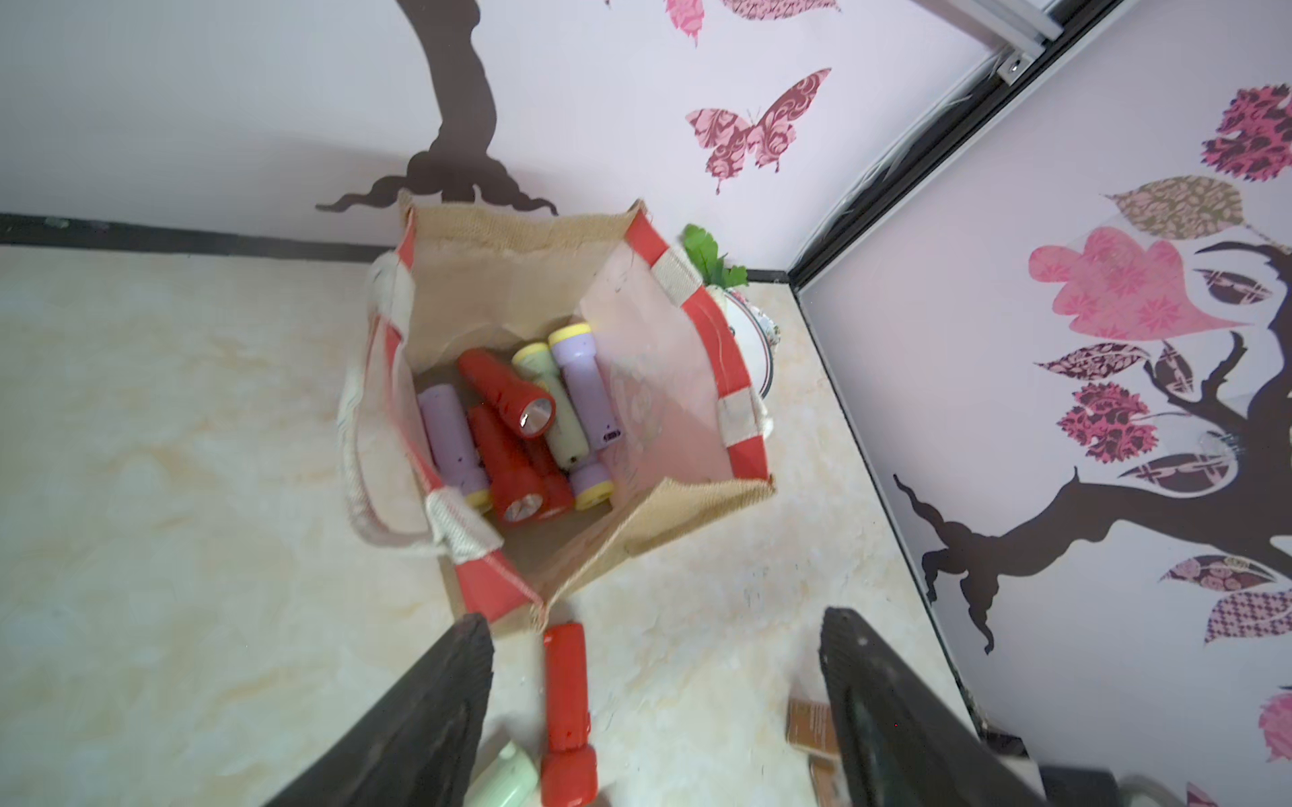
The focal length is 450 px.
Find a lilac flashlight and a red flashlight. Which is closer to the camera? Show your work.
Lilac flashlight: at (572, 343), depth ≈ 46.1 cm
Red flashlight: at (513, 480), depth ≈ 40.6 cm
Comparison: 40.6 < 46.1
Closer: red flashlight
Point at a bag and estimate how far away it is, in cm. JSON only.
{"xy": [486, 278], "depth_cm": 34.1}
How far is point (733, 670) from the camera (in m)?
0.49
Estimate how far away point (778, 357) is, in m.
0.74
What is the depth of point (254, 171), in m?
0.42
